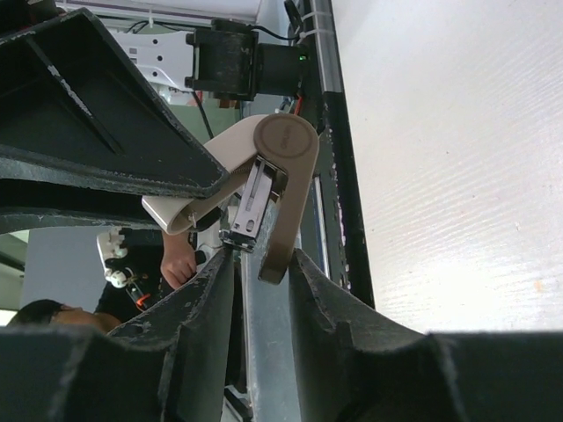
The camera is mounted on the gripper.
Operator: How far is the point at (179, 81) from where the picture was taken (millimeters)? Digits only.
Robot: 434
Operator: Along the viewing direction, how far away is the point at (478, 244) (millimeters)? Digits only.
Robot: 228
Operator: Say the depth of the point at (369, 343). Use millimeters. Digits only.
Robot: 64
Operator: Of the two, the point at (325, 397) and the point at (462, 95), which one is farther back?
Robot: point at (462, 95)
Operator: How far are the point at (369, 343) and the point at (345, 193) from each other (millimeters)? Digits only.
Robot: 349
